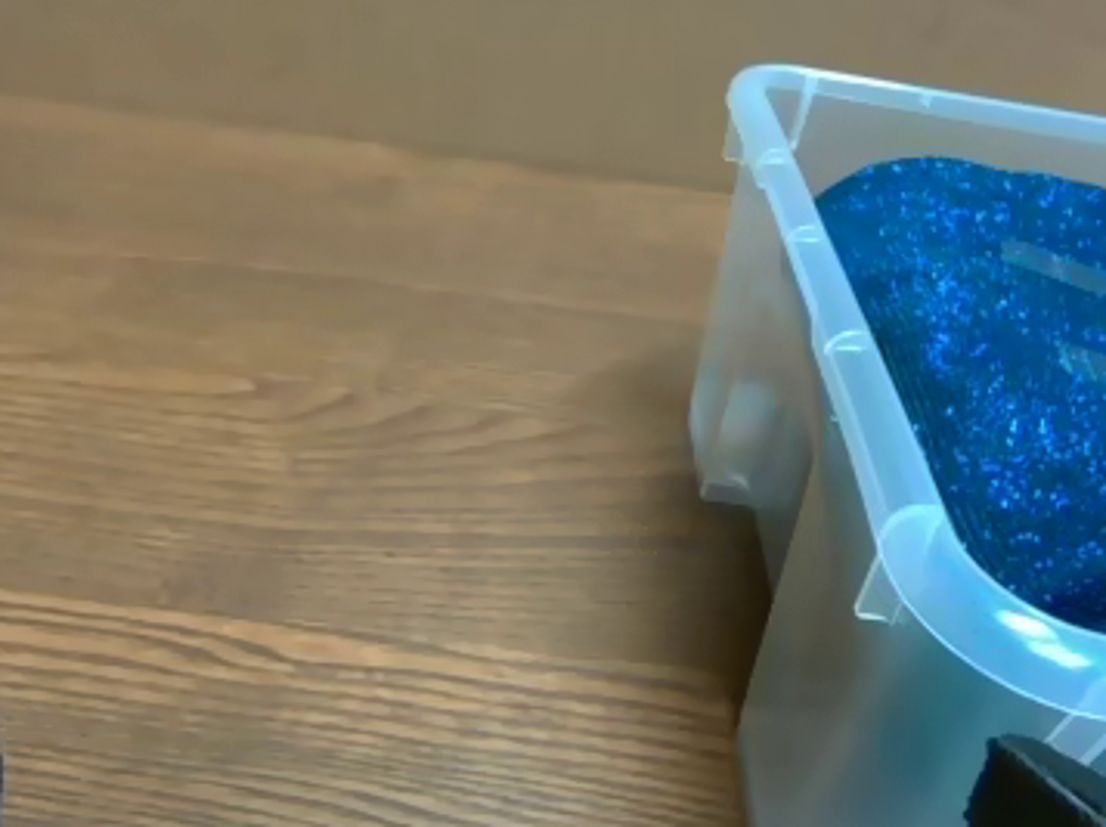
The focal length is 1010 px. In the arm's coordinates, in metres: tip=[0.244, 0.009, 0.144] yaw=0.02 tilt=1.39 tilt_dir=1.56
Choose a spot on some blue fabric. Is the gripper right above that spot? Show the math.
Blue fabric: pixel (1098, 388)
Where the gripper would land: below the picture
Error right in the picture ~ 0.144 m
Error up in the picture ~ 0.127 m
Picture right, in the arm's axes = (cos(yaw), sin(yaw)) = (cos(0.02), sin(0.02)) = (1.000, 0.020)
Picture up, in the arm's axes = (-sin(yaw), cos(yaw)) = (-0.020, 1.000)
Move = error right * picture right + error up * picture up = 0.144 * (1.000, 0.020) + 0.127 * (-0.020, 1.000) = (0.141, 0.130) m
Goal = tip + move = (0.244, 0.009) + (0.141, 0.130) = (0.385, 0.139) m
Length of the move = sqrt(0.141**2 + 0.130**2) = 0.192 m
Lined up (within 0.02 m)? 0.192 >= 0.02, so no
